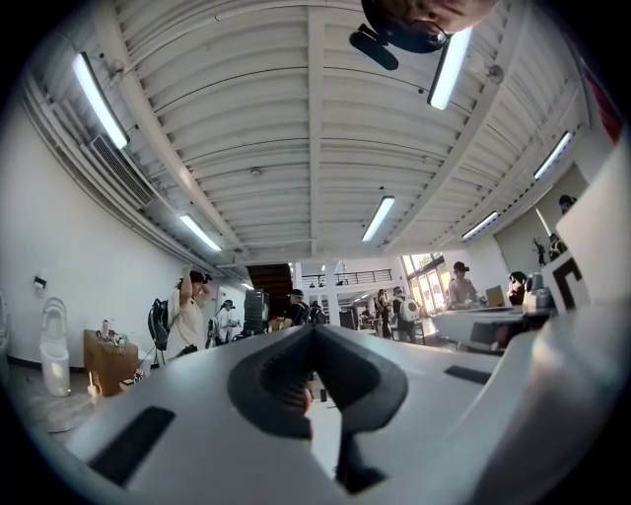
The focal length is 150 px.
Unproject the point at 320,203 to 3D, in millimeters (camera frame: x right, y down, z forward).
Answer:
(117, -751, 2262)

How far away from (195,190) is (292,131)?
1472 mm

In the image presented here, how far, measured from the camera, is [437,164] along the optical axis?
1553mm

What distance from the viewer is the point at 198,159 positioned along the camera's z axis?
1.329 meters

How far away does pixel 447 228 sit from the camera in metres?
3.068

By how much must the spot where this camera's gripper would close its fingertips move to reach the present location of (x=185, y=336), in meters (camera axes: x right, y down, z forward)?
(-1.000, 0.612, 0.737)

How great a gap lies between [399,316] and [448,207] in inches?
94.76

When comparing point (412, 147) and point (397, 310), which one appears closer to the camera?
point (412, 147)

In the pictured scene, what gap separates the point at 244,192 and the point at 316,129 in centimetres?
130.8

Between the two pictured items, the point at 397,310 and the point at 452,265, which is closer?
the point at 397,310

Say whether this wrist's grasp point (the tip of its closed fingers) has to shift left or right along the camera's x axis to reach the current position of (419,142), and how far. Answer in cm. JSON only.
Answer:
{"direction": "right", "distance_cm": 126.5}

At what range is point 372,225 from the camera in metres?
2.370

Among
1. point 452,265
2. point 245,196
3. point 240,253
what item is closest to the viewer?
point 245,196

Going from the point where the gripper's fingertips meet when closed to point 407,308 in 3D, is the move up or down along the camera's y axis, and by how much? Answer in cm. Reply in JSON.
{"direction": "down", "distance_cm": 98.3}

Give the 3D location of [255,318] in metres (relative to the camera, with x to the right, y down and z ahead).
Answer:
(-1.362, 1.579, 3.220)

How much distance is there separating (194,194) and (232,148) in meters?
0.835

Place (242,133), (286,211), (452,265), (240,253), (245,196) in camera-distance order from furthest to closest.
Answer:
1. (452,265)
2. (240,253)
3. (286,211)
4. (245,196)
5. (242,133)

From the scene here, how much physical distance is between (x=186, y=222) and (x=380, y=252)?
417.1 cm

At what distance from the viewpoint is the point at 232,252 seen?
336.8cm

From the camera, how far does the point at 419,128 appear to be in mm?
1165

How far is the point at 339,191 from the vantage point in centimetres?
206.3

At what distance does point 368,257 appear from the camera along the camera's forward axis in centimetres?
377.4

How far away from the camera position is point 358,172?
1.761 m

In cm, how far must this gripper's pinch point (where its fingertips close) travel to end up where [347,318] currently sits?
368.0

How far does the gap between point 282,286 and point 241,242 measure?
1917 millimetres

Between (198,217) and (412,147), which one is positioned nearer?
(412,147)

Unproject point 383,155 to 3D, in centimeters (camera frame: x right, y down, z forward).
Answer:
(84.6, -117.2, 152.7)
